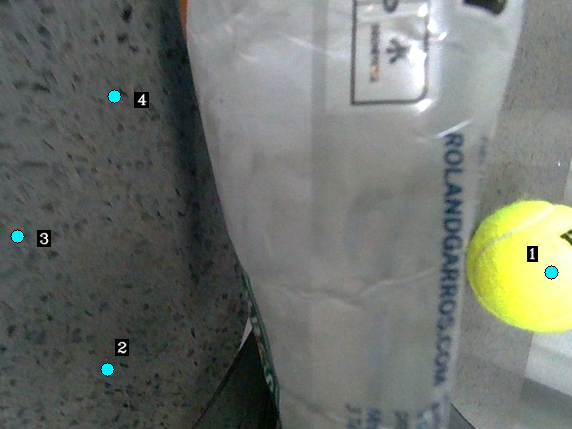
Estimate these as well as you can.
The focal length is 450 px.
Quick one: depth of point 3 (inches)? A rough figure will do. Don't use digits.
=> three inches
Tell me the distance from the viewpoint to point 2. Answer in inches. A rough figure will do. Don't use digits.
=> four inches
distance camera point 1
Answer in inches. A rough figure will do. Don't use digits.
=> eight inches
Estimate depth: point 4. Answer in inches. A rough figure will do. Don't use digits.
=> four inches
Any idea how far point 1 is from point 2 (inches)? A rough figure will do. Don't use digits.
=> eight inches
